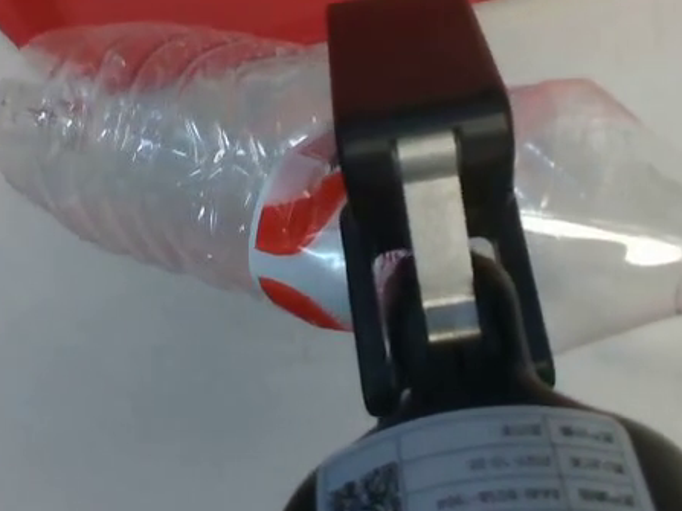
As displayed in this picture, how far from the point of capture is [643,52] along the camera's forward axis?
439mm

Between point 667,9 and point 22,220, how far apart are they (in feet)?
1.103

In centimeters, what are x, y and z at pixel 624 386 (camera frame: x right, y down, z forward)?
(16.2, 7.5, 53.8)

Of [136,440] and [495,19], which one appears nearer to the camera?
[495,19]

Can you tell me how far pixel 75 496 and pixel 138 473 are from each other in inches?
1.94

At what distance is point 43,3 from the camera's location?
42.6 centimetres

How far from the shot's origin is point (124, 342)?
53.5 centimetres

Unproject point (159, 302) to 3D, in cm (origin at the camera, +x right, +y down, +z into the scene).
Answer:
(-10.3, 2.7, 51.9)

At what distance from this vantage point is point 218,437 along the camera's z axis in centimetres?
57.0

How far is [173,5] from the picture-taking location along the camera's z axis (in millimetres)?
430

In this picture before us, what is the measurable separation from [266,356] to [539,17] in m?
0.237

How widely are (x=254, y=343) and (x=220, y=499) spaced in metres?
0.129

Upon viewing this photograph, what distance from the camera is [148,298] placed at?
0.518 m

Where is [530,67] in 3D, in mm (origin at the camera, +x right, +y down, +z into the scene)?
(88, -88, 444)

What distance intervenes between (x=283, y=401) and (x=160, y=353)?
0.258ft

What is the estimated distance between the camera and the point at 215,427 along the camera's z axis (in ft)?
1.856

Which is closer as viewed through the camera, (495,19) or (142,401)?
(495,19)

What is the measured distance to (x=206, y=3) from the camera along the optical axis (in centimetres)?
42.9

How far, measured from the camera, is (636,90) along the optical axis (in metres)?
0.448

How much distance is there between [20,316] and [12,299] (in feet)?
0.039
